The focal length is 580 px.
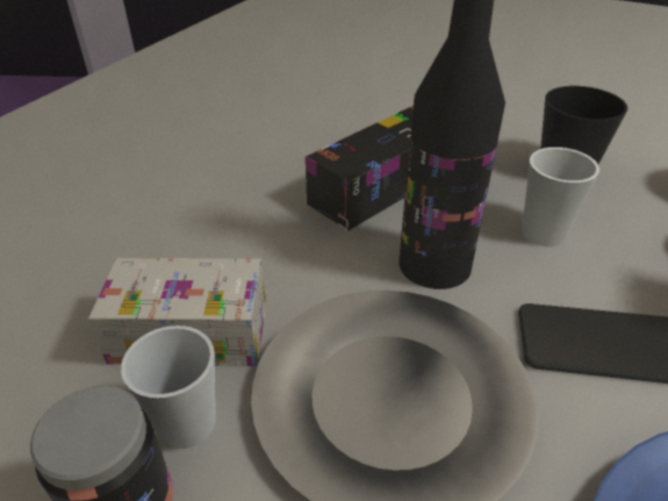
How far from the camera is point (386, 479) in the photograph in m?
0.42

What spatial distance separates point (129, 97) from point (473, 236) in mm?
637

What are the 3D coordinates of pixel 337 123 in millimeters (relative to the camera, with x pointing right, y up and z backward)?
(5, 186, -851)

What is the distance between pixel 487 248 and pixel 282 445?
32.2 cm

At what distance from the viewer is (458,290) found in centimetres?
58.1

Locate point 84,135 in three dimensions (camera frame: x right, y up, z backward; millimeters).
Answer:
(-360, 166, -828)

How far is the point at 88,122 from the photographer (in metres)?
0.86

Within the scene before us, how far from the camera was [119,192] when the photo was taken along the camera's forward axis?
0.72 m

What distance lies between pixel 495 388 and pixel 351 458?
0.438 ft

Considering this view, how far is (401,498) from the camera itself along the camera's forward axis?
1.324 feet

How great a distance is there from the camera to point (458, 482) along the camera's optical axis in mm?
413

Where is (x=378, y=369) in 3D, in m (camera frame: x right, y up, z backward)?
(0.038, -0.103, -0.500)

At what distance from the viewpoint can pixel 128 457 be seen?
0.34 metres

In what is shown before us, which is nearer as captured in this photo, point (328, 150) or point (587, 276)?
point (587, 276)

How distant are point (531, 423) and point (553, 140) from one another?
1.232 ft

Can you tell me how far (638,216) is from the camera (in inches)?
26.51

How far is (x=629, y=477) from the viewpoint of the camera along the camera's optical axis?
0.41 meters

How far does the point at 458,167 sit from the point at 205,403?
0.28m

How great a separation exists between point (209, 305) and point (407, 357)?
178 mm
